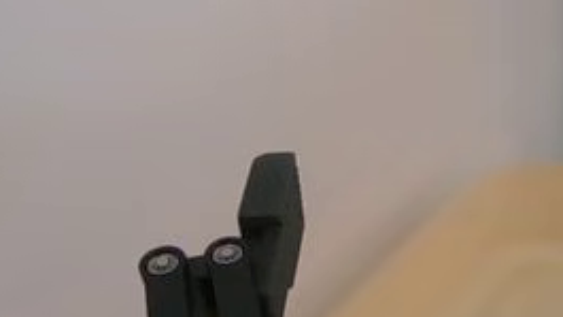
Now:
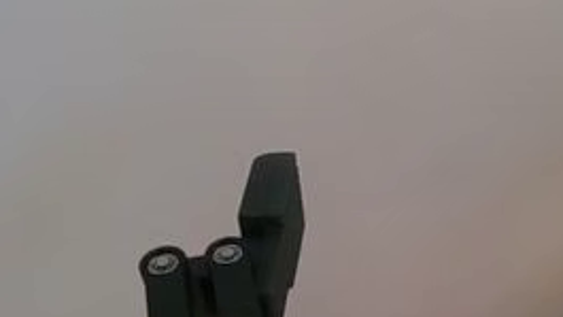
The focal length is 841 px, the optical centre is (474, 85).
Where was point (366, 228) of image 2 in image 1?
out of view
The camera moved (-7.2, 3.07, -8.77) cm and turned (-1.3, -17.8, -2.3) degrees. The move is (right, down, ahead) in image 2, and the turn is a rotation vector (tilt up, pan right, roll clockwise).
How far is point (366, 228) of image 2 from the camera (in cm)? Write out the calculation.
In image 1: out of view, so can't triangulate
Depth by eye ≈ 46.0 cm
